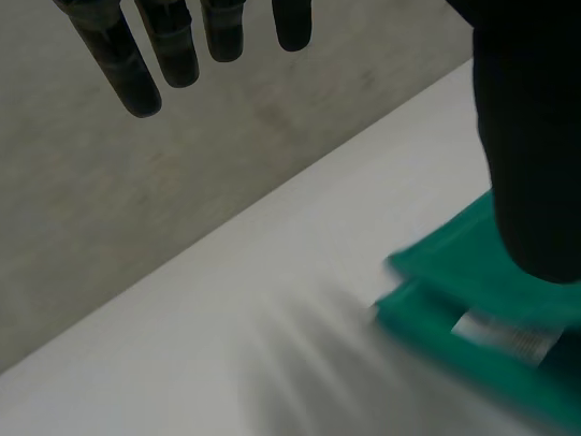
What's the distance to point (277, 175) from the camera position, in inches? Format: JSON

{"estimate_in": 34.8}

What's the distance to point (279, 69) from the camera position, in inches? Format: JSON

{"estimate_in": 32.2}

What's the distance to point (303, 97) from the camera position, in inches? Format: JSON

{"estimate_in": 33.6}

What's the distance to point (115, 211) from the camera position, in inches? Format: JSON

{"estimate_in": 31.6}

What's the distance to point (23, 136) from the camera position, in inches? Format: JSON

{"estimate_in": 28.1}

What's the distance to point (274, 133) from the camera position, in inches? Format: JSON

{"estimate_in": 33.7}

